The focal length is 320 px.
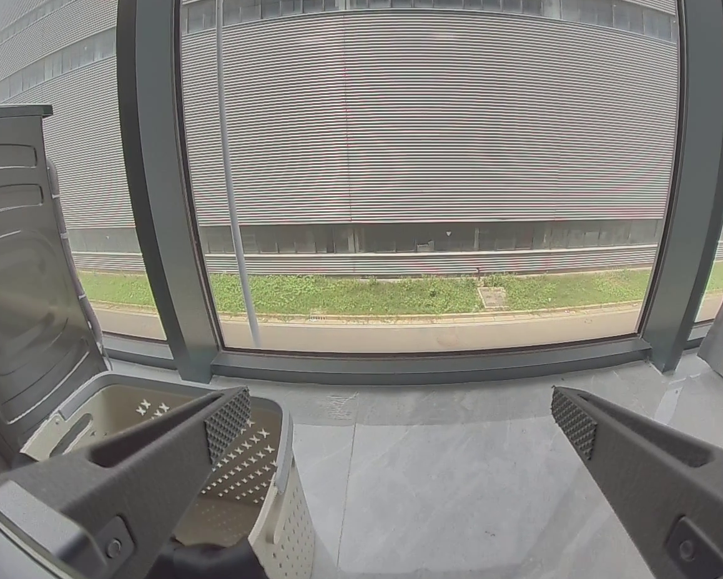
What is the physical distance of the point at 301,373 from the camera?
972mm

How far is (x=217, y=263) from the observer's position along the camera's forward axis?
0.92 meters

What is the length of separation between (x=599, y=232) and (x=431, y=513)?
2.736 feet

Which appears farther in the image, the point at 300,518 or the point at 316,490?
the point at 316,490

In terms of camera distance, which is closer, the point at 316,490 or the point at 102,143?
the point at 316,490

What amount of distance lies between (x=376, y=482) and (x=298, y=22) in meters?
1.06

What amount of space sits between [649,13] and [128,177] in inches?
56.39

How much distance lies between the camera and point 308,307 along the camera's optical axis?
954 millimetres

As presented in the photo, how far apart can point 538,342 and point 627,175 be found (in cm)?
57.9

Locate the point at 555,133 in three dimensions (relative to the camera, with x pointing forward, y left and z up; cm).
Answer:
(66.4, -49.1, 37.8)

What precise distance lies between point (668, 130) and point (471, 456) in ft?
3.40

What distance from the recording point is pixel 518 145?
2.261ft

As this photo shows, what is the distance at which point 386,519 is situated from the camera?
23.66 inches

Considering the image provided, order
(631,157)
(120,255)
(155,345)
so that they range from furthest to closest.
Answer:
(155,345) → (120,255) → (631,157)

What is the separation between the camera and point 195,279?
89.6 centimetres

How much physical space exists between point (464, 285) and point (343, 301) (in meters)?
0.34

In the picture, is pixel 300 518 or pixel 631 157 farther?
pixel 631 157

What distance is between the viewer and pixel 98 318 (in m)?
1.10

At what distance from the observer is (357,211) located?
0.81 m

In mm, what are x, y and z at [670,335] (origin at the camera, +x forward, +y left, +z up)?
(755, -940, -191)

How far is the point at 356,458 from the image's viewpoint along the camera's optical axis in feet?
2.43

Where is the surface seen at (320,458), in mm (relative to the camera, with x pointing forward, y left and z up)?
(749, 100, -403)

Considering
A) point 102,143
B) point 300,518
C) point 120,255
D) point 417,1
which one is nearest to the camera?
point 300,518
